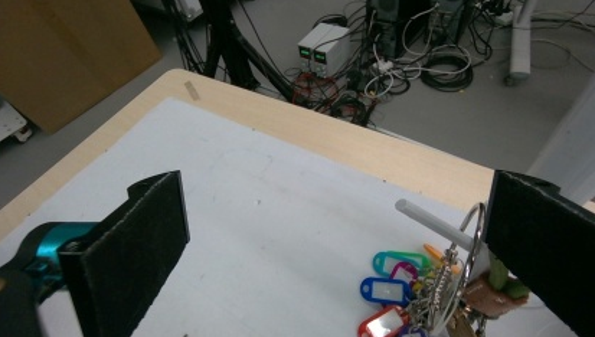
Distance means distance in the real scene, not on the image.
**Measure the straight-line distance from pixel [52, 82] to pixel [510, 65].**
about 2.07 m

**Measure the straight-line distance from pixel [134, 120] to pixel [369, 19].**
about 1.26 m

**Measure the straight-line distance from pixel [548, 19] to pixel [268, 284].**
about 1.87 m

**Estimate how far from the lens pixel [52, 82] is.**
about 1.52 m

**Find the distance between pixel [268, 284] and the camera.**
about 0.31 m

